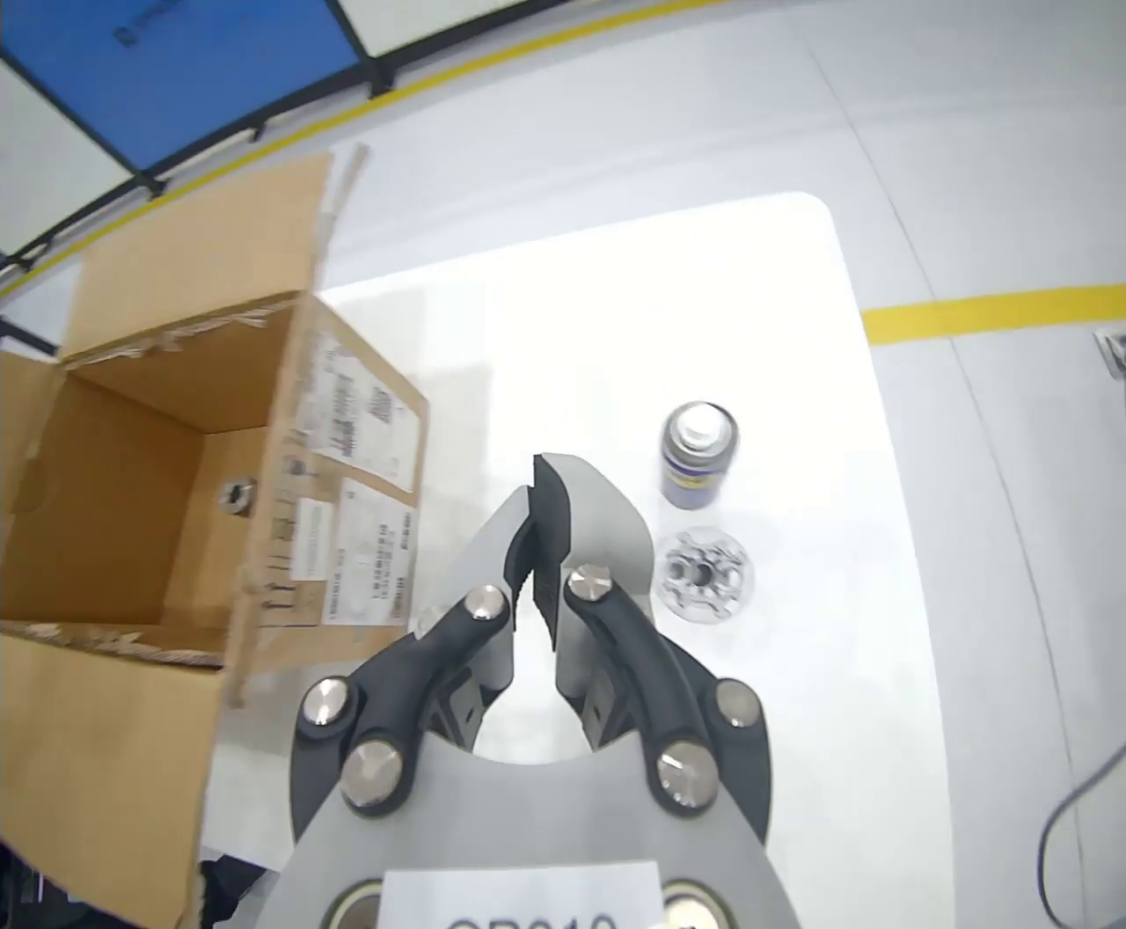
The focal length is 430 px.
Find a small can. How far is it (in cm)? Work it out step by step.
Location: (701, 434)
Endpoints: (661, 455), (734, 455)
Size in pixels = 734 − 661 = 73 px
True size ≈ 4.1 cm
Depth = focal length × true size / size in pixels = 430 × 4.1 / 73 = 24.2 cm
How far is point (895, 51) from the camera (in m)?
1.21
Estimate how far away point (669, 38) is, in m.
1.50
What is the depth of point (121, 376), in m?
0.37
